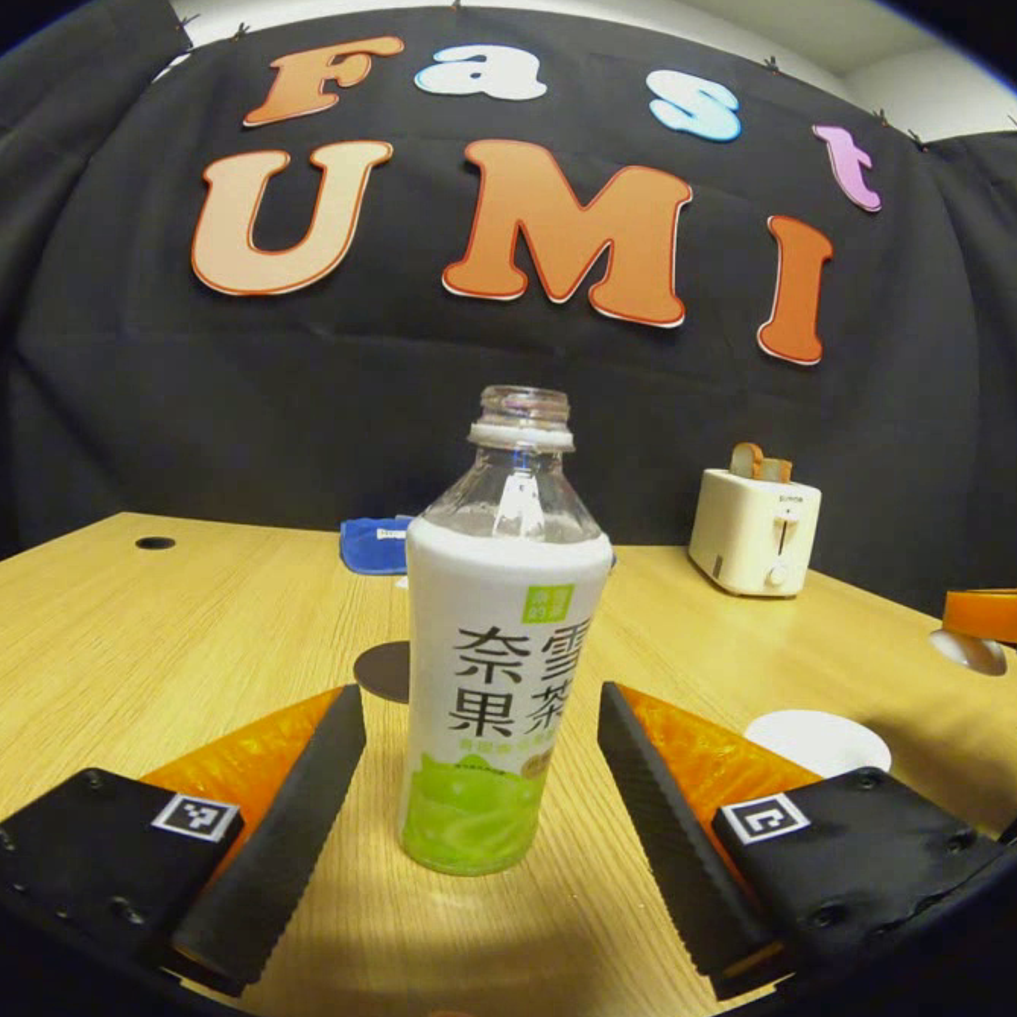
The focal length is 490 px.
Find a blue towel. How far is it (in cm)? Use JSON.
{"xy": [368, 535], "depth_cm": 65.9}
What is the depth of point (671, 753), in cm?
10.1
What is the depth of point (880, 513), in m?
0.74
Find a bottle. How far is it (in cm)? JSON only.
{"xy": [511, 554], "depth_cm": 11.5}
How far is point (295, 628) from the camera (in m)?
0.41
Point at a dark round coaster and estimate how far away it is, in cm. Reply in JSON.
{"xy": [382, 668], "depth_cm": 36.1}
